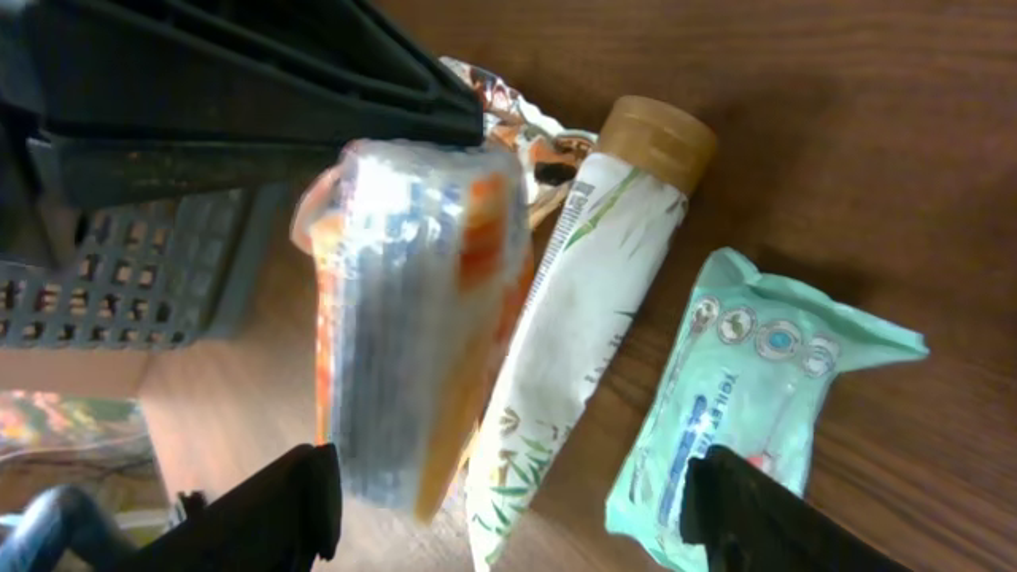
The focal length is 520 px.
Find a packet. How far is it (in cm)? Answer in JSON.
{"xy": [417, 320], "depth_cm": 8.8}
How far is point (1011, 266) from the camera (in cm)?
15.9
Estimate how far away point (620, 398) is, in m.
0.239
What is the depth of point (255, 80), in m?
0.079
